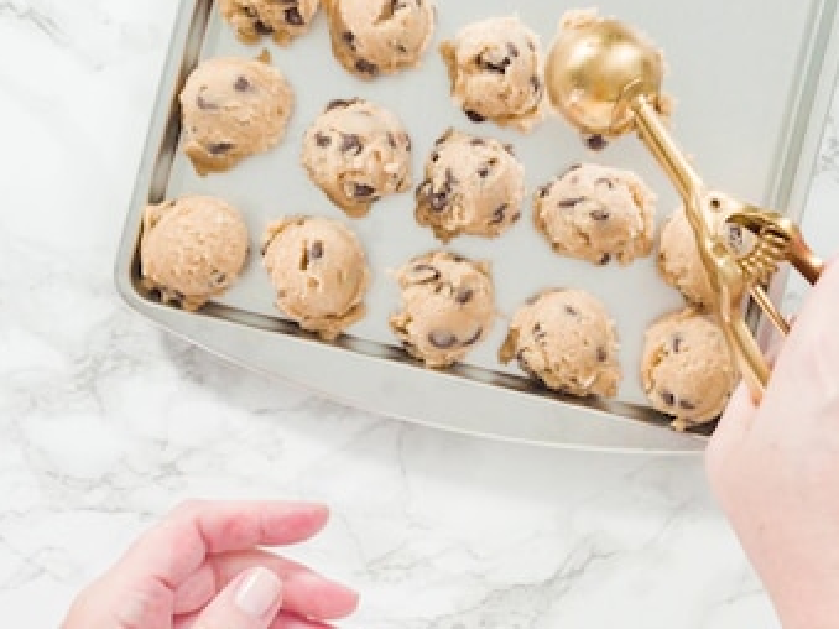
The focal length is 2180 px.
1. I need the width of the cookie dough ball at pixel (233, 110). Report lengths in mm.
That'd be about 45 millimeters.
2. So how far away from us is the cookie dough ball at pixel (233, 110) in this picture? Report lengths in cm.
Estimated at 80.1 centimeters.
